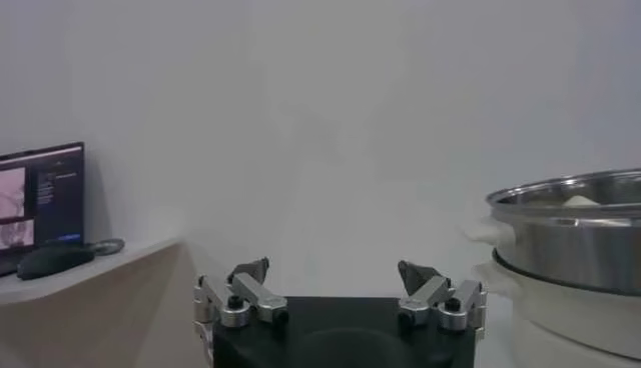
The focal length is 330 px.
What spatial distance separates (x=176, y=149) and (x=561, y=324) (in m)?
0.77

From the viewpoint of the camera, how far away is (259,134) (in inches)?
29.29

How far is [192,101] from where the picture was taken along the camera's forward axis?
0.77 m

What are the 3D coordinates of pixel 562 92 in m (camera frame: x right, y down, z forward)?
(0.478, -0.192, 0.647)

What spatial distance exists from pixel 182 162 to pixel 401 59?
21.36 inches

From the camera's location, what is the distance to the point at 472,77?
677mm

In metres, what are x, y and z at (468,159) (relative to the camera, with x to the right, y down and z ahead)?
(0.306, -0.062, 0.683)

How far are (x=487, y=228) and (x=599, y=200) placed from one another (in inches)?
8.44

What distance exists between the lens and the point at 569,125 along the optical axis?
0.64 metres

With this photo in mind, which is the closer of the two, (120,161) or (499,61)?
(499,61)

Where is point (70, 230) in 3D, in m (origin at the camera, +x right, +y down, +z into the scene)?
(-0.587, 0.096, 0.769)

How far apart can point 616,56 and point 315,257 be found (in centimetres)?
71.3

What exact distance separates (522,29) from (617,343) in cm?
61.4

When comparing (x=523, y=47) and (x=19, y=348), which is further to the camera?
(x=19, y=348)

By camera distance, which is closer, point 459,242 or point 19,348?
point 459,242

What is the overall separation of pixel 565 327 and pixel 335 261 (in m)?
0.47

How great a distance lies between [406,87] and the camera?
0.70 meters

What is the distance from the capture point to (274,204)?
0.74m

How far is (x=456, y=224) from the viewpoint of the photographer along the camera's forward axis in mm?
693

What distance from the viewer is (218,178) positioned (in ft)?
2.50

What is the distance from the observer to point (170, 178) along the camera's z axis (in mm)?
780
